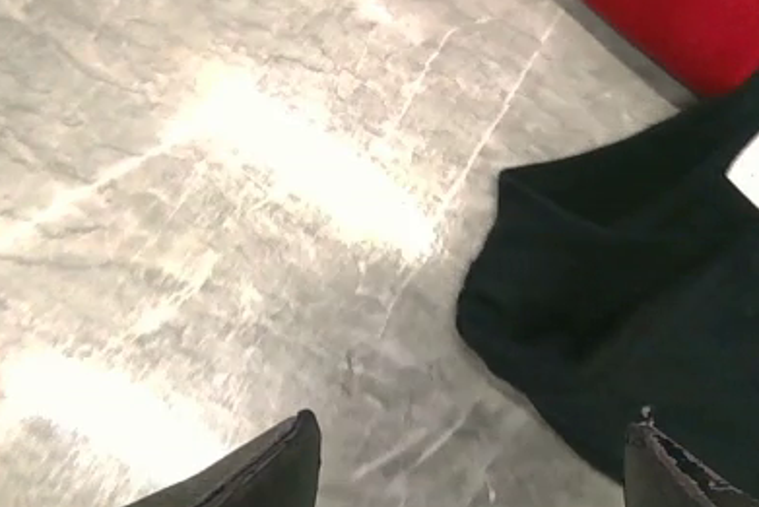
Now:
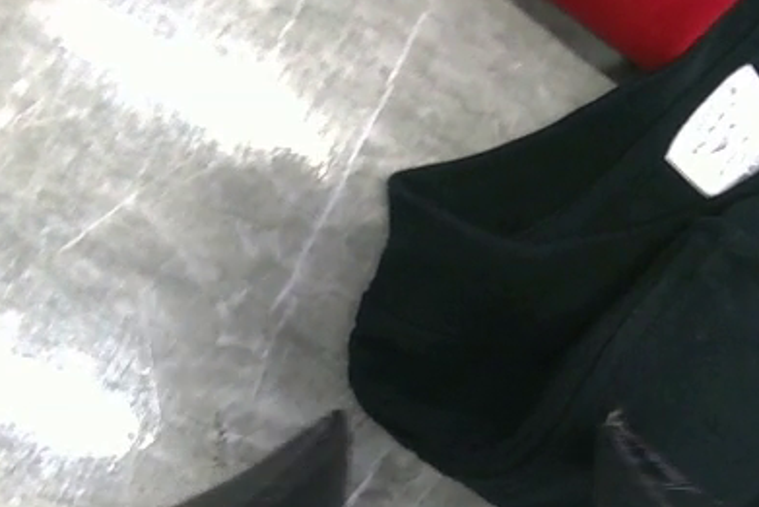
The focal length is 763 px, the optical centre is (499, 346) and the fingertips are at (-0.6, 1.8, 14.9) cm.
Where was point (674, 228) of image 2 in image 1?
[731, 232]
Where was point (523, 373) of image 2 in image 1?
[596, 336]
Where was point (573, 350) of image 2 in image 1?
[638, 318]
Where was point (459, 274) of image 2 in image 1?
[549, 252]
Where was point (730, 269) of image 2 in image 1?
out of view
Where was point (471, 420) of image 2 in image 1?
[551, 367]
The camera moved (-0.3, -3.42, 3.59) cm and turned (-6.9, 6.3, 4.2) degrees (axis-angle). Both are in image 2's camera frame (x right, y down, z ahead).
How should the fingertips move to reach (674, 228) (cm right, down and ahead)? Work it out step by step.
Same point in image 1: (731, 232)
Lens distortion: small
Corrected for the turn = (731, 232) rotated by (6.9, -6.3, -4.2) degrees = (635, 126)
Disparity in y = 126 - 228 = -102 px
Pixels from centre = 126 - 346 = -220 px
Depth = (focal length * move down - pixels from centre * move ahead) / disparity = (763 * (-3.42) - (-220) * 3.59) / (-102) = (-2609.46 - (-789.8)) / (-102) = -1819.66 / (-102) = 17.8 cm
Right of the camera = (x - centre x) * depth / focal length = (674 - 499) * 17.8 / 763 = 4.1 cm
Down from the camera = (y - centre y) * depth / focal length = (228 - 346) * 17.8 / 763 = -2.8 cm
From the fingertips = (right, down, depth) - fingertips = (4.1, -2.8, 17.8) - (-0.6, 1.8, 14.9) = (4.7, -4.6, 2.9) cm
Is that point where the fingertips would close? no
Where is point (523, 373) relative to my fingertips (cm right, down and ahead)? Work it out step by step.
Same point in image 1: (596, 336)
Lens distortion: small
Corrected for the turn = (596, 336) rotated by (6.9, -6.3, -4.2) degrees = (508, 240)
Disparity in y = 240 - 373 = -133 px
Pixels from centre = 240 - 346 = -106 px
Depth = (focal length * move down - pixels from centre * move ahead) / disparity = (763 * (-3.42) - (-106) * 3.59) / (-133) = (-2609.46 - (-380.54)) / (-133) = -2228.92 / (-133) = 16.8 cm
Right of the camera = (x - centre x) * depth / focal length = (523 - 499) * 16.8 / 763 = 0.5 cm
Down from the camera = (y - centre y) * depth / focal length = (373 - 346) * 16.8 / 763 = 0.6 cm
From the fingertips = (right, down, depth) - fingertips = (0.5, 0.6, 16.8) - (-0.6, 1.8, 14.9) = (1.1, -1.2, 1.9) cm
Is that point where the fingertips would close? no
